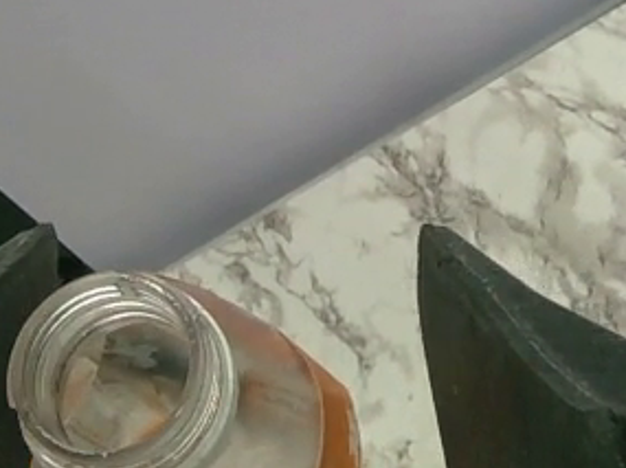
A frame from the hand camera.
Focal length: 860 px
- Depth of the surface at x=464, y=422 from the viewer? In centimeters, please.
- About 11.6 centimeters.
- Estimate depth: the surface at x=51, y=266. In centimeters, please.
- It's 14.5 centimeters away.
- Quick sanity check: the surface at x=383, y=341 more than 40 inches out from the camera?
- No.
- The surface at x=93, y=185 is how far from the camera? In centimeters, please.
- About 70.4 centimeters.
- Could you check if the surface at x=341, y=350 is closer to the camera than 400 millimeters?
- No.
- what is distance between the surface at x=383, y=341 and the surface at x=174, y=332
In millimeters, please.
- I'd say 564 millimeters.
